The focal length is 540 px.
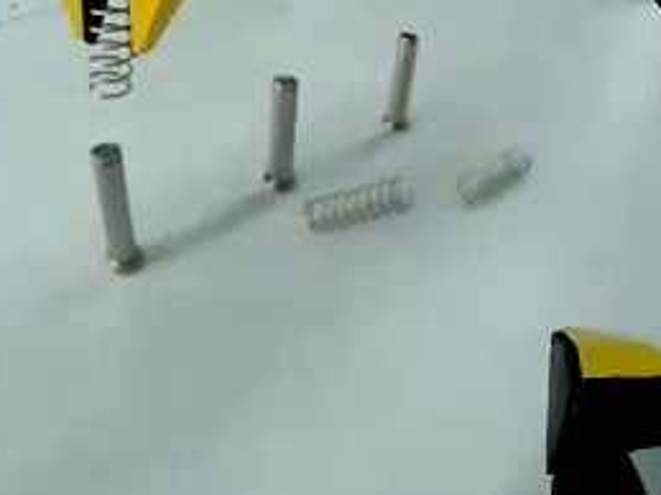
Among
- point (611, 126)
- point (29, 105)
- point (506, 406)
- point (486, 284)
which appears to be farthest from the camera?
point (611, 126)

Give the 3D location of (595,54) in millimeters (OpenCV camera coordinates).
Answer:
(262, -164, 452)

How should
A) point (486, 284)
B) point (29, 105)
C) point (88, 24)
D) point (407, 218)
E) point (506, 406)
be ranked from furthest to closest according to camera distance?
point (29, 105) > point (407, 218) > point (486, 284) > point (506, 406) > point (88, 24)

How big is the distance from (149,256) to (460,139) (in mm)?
195

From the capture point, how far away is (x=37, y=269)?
0.205 meters

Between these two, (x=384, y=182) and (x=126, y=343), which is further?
(x=384, y=182)

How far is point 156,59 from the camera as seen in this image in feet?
1.170

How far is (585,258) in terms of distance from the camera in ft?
0.810

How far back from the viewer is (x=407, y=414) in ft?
0.599

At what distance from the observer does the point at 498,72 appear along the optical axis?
0.394 m

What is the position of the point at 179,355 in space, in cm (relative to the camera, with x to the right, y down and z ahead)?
(-5.2, 4.1, 18.8)

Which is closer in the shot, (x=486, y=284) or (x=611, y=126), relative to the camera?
(x=486, y=284)

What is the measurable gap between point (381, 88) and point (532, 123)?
107 mm

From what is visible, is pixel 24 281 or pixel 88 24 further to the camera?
pixel 24 281

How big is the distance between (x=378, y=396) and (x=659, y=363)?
108mm

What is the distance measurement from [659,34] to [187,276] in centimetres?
61.8

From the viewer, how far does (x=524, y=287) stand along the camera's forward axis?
0.231 meters

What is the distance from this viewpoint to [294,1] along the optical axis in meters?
0.473

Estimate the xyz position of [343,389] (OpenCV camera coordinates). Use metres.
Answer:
(0.006, 0.051, 0.188)

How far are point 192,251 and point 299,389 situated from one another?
0.080 metres

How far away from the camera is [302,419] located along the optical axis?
0.581 ft

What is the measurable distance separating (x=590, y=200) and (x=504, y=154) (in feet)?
0.193

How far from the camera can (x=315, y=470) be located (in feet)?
0.537
